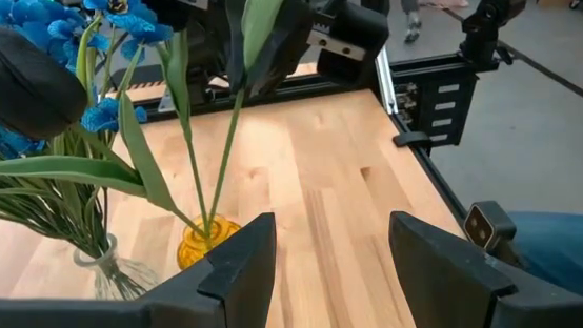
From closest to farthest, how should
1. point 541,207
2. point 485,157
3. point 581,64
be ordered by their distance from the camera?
point 541,207, point 485,157, point 581,64

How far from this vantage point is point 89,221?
28.1 centimetres

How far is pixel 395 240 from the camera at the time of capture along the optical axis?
9.8 centimetres

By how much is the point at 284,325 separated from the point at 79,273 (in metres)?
0.273

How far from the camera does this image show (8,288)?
42.0cm

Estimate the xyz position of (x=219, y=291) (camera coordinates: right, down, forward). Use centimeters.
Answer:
(-1.3, 2.3, 6.1)

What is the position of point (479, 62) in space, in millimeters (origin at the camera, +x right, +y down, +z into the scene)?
(398, -215, 713)

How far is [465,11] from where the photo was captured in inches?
138.00

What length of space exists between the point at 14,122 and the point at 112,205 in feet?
1.365

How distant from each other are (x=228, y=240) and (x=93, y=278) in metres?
0.423

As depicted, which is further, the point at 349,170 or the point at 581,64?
the point at 581,64

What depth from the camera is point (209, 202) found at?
1.651ft

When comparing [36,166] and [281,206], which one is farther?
[281,206]

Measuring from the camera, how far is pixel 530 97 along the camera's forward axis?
2152mm

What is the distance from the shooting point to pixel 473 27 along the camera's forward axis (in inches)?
27.20

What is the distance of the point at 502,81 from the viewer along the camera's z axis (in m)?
2.346

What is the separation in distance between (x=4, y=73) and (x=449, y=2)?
14.010 feet
